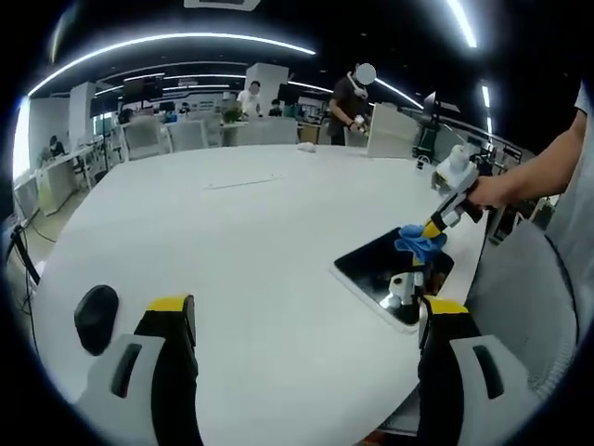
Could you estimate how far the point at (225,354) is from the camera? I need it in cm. Roughly 16.7 cm.
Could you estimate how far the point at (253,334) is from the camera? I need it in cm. Roughly 19.8 cm.
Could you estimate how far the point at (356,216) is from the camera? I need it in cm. Roughly 50.7 cm.
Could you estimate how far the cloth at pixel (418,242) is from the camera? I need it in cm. Roughly 35.5 cm.
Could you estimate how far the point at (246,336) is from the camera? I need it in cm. Roughly 19.3 cm.
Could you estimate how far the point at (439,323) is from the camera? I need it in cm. Roughly 7.1 cm.
